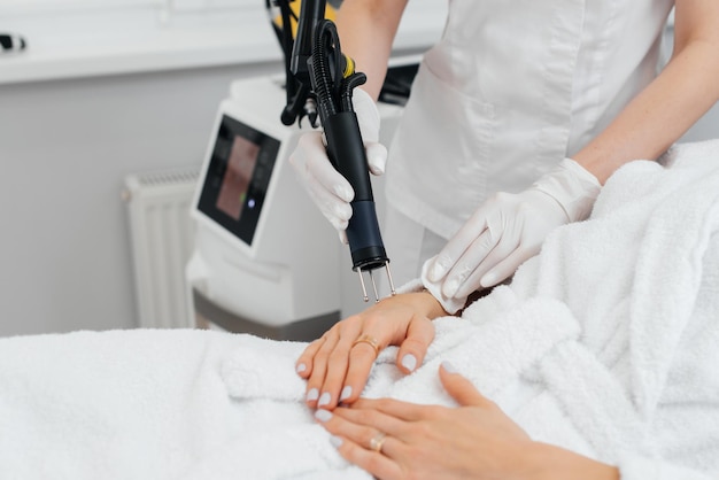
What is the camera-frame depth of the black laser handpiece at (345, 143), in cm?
91.4
